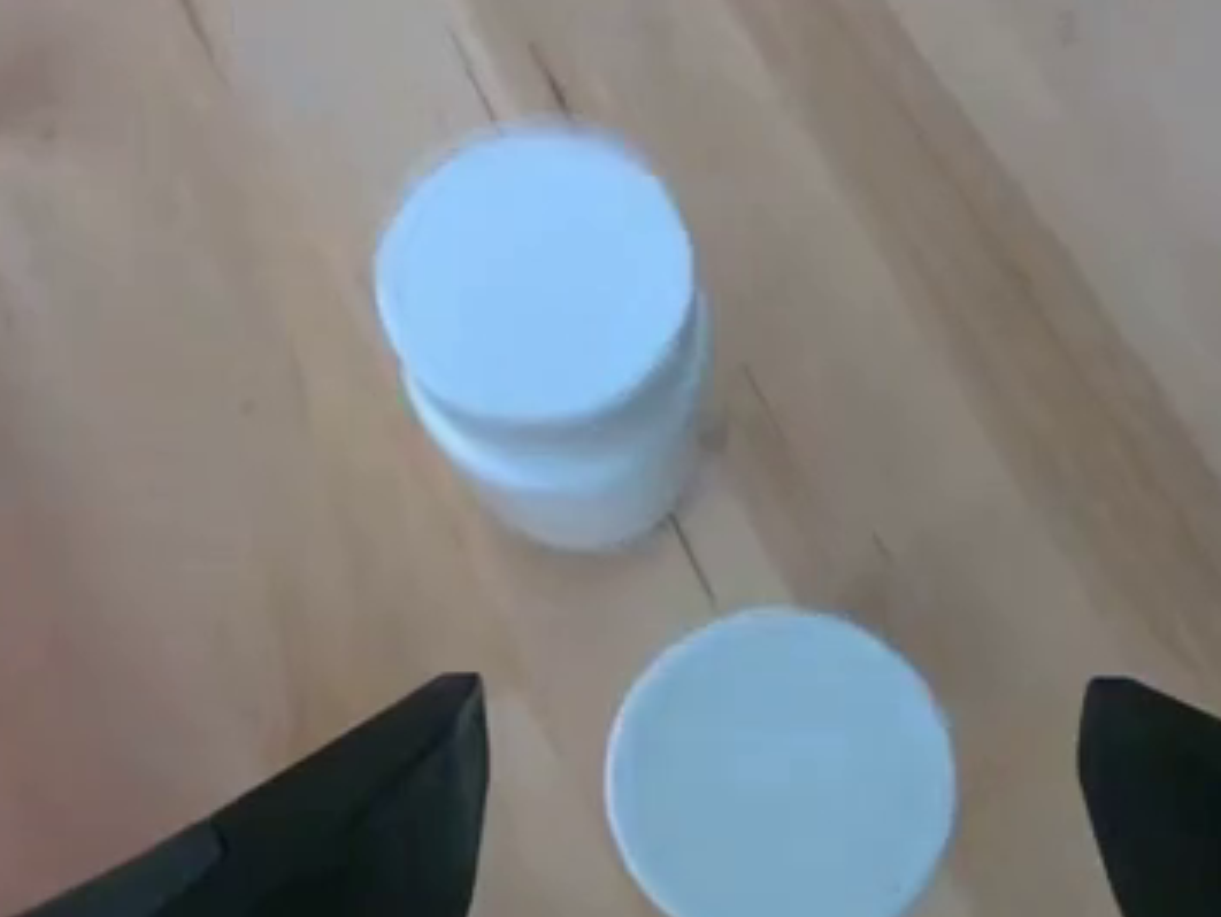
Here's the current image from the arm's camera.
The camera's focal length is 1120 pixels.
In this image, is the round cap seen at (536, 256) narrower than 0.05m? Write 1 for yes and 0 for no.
1
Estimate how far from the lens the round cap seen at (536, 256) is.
4.6in
